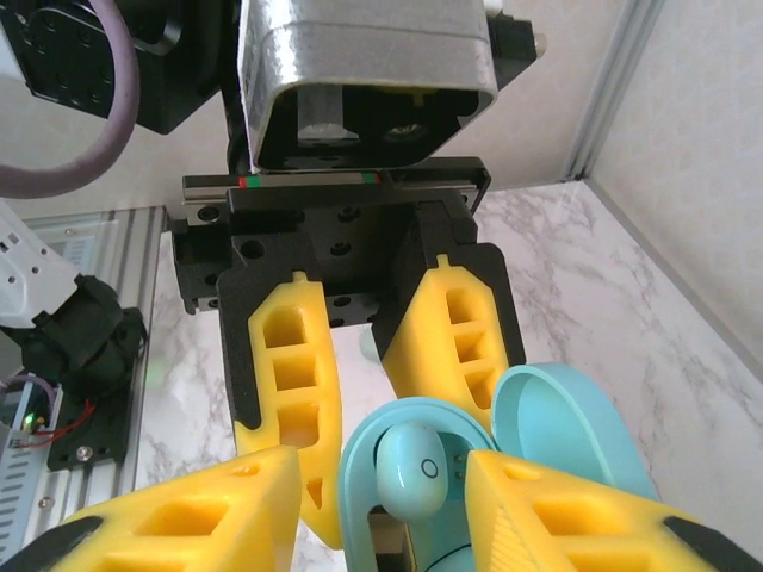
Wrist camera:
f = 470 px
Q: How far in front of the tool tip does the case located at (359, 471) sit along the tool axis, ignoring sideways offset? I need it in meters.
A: 0.010 m
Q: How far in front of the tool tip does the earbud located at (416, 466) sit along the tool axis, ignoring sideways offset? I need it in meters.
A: 0.005 m
